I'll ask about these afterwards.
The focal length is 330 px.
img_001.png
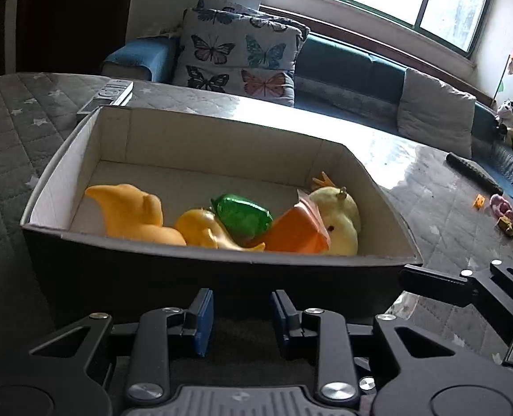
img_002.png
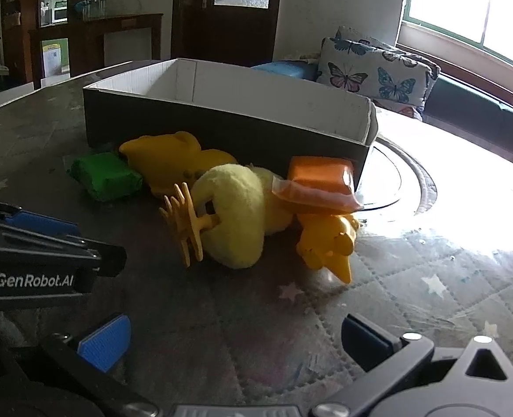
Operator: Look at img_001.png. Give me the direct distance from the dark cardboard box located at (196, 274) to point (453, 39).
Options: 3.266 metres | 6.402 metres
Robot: 3.266 metres
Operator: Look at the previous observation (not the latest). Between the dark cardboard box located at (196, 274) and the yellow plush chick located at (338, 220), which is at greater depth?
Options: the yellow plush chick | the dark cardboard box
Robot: the yellow plush chick
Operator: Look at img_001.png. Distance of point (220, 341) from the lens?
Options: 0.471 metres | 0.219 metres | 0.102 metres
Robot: 0.219 metres
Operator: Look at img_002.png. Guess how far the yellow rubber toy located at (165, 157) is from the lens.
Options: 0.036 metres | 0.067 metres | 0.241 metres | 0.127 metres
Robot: 0.241 metres
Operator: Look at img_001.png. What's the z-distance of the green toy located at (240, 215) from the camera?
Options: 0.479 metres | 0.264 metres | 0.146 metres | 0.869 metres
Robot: 0.264 metres
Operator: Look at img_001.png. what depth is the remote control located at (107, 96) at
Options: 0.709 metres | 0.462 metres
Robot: 0.462 metres
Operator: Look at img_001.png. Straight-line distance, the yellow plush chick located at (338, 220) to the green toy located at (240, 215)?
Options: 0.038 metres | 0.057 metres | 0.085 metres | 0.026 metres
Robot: 0.085 metres
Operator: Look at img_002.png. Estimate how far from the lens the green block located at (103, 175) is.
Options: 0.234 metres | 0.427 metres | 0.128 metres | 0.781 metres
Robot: 0.234 metres
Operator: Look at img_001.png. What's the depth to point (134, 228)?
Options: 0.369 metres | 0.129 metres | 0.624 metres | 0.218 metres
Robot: 0.218 metres
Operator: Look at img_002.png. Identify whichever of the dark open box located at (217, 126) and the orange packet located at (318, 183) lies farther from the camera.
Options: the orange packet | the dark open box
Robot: the dark open box
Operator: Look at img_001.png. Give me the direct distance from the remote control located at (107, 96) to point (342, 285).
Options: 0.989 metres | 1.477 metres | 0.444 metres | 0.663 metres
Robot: 0.444 metres
